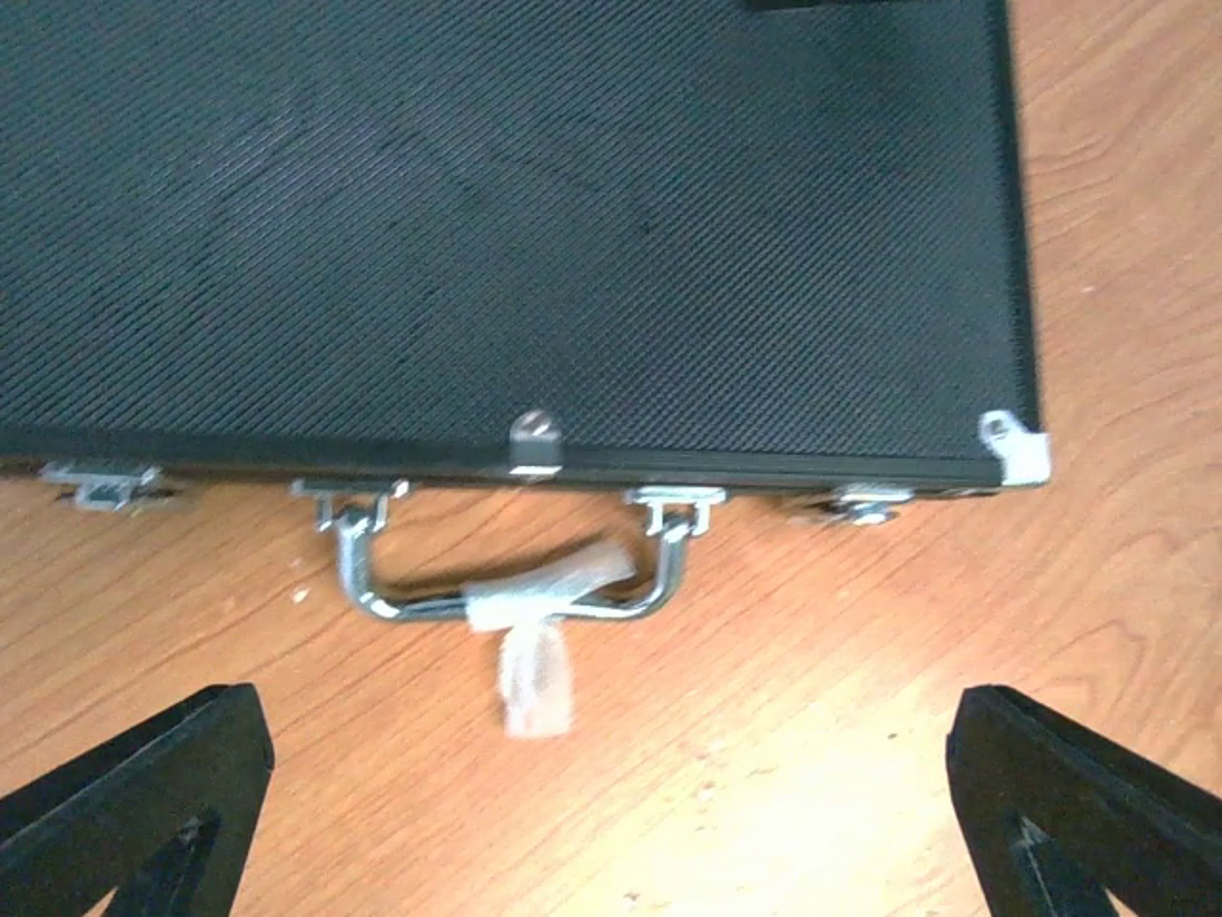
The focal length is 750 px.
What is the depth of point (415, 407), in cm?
18.1
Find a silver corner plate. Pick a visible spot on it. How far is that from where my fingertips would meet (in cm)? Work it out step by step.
Where the fingertips would meet: at (609, 731), depth ~ 9.5 cm
Silver corner plate: at (1024, 453), depth ~ 21.2 cm
Forward = object depth - fingertip depth = 21.2 - 9.5 = 11.7 cm
Right of the fingertips ~ 11.9 cm
Down from the fingertips ~ -3.7 cm
Distance = sqrt(forward**2 + right**2 + down**2) = sqrt(11.7**2 + 11.9**2 + (-3.7)**2) = 17.1 cm
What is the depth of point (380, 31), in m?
0.195
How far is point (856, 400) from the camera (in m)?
0.205
